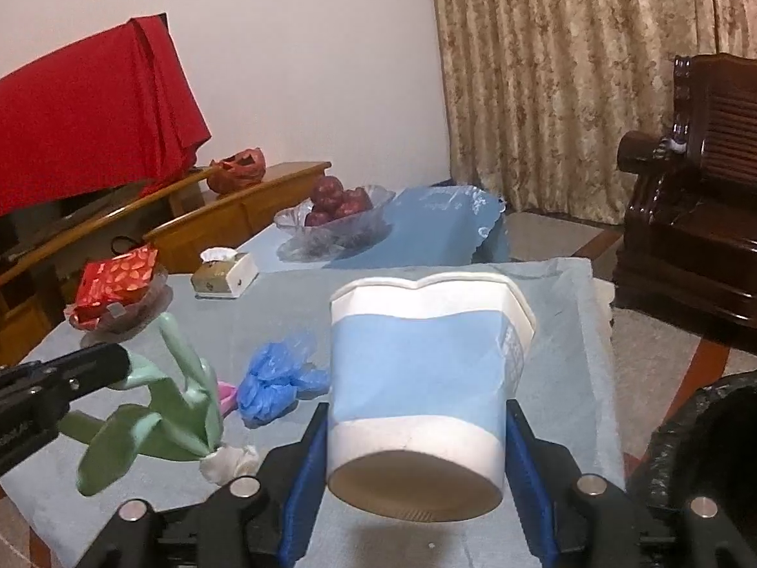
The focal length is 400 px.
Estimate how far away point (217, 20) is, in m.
1.329
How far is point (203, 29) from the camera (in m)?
1.304
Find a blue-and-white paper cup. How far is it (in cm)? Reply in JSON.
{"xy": [429, 356], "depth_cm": 11.4}
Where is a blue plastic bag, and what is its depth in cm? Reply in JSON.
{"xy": [281, 373], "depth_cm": 40.4}
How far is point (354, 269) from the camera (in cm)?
73.9
